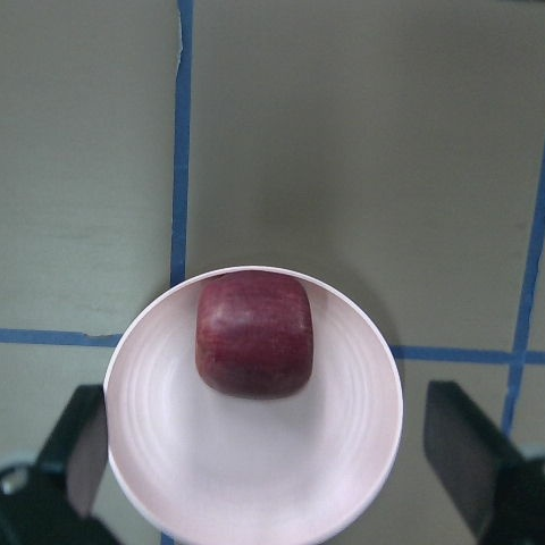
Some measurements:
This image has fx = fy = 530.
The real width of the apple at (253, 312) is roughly 64 millimeters.
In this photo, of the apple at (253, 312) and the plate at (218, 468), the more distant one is the plate.
